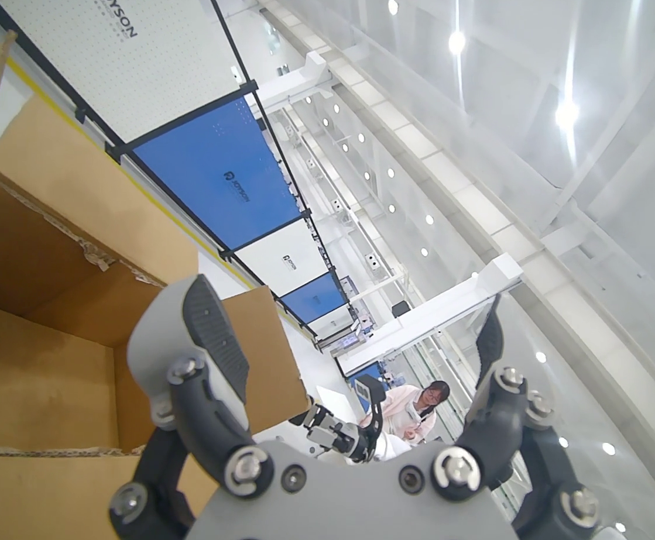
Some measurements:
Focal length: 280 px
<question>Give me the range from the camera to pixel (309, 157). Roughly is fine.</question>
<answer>507 in</answer>
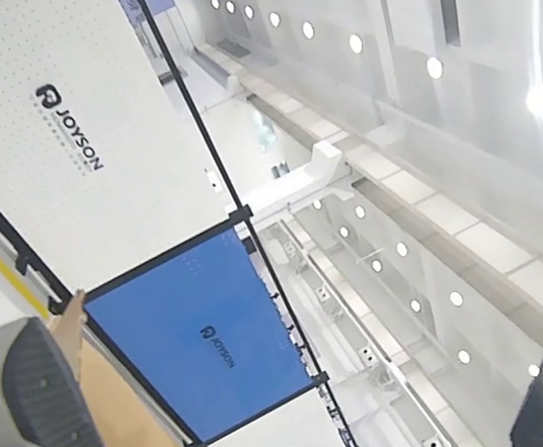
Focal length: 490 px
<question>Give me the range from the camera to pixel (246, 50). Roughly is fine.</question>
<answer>696 in</answer>
